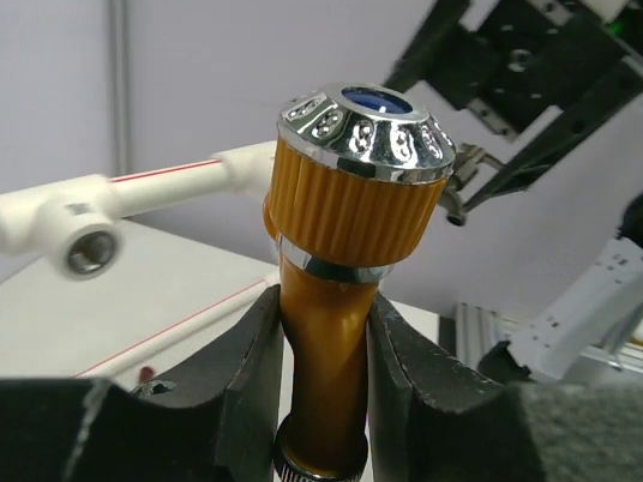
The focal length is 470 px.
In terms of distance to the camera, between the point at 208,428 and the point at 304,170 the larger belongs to the point at 304,170.
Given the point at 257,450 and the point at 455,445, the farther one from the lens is the point at 257,450.
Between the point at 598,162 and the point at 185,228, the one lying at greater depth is the point at 185,228.
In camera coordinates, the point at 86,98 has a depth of 32.3 inches.
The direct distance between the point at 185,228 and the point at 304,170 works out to 36.4 inches.
